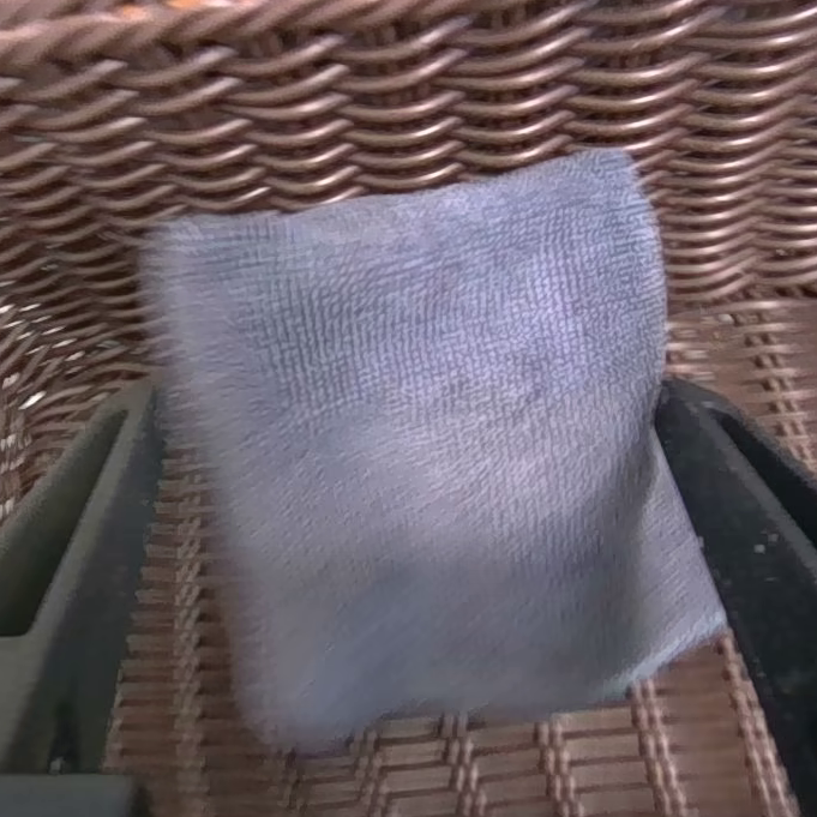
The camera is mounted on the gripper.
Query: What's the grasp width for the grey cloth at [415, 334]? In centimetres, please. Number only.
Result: 7.8
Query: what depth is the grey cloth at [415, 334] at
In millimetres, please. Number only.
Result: 135
